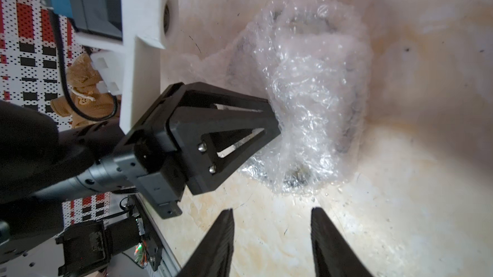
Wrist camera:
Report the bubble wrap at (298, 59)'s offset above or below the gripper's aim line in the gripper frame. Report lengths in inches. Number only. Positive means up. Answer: 2.6
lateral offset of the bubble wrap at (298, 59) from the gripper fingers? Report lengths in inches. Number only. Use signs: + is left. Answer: -0.8
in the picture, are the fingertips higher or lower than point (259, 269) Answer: higher
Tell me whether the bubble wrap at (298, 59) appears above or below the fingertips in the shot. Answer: above
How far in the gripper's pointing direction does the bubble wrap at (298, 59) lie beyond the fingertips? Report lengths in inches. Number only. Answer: 2.6
